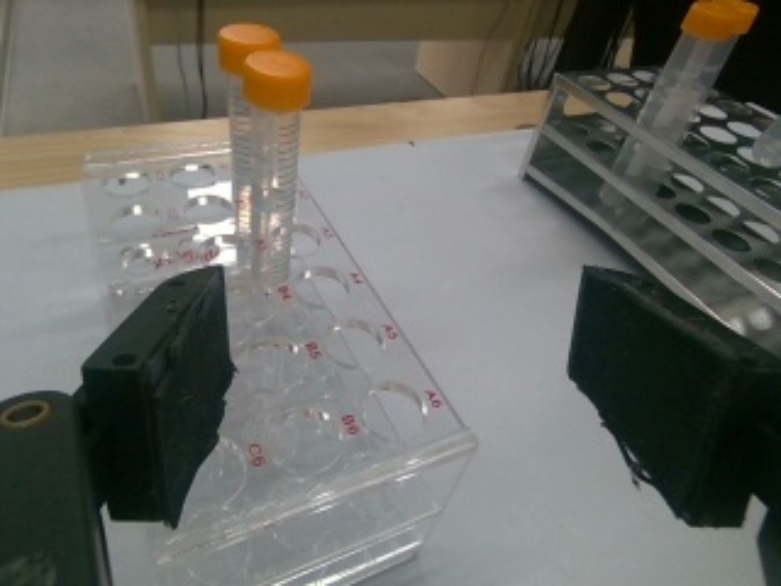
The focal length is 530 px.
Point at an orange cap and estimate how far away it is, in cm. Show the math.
Pixel: (277, 72)
Edge pixels: (245, 81), (308, 81)
Span in pixels = 308 − 245 = 63 px
True span ≈ 1.9 cm
Depth = focal length × true span ÷ span in pixels = 530 × 1.9 ÷ 63 = 16.0 cm
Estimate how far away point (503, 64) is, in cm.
168.6
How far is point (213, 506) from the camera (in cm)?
11.2
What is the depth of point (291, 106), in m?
0.16
